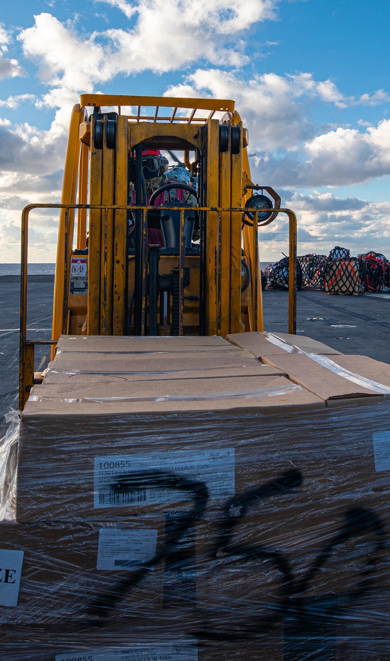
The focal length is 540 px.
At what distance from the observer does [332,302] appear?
22141mm

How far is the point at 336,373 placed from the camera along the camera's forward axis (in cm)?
229

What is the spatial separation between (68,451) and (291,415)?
2.38 ft

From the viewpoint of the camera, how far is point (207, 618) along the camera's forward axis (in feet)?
5.78

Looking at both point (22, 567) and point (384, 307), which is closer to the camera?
point (22, 567)

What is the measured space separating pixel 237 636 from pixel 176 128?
137 inches

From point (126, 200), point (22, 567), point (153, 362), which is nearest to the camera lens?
point (22, 567)

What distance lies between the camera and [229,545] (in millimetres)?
1748

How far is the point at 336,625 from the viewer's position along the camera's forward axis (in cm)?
185

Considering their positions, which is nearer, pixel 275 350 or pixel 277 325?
pixel 275 350

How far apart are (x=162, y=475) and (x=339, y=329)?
12094 mm

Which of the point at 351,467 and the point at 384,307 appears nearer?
the point at 351,467

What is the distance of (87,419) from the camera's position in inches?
65.7

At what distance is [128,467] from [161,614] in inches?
19.8

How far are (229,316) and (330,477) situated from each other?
2.32m

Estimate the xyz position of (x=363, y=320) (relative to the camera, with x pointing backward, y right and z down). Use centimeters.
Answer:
(-1534, 478, -28)

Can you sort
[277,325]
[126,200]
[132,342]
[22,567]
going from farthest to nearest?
[277,325] > [126,200] > [132,342] > [22,567]

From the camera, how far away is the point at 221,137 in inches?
160

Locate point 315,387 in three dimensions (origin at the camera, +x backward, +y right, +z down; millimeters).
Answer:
(-2010, 449, 213)

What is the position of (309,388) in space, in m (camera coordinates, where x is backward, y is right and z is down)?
(-2.02, 0.43, 0.22)

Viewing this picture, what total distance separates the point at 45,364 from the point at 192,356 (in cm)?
602

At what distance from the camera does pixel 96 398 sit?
187 cm

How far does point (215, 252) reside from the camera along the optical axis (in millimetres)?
4008
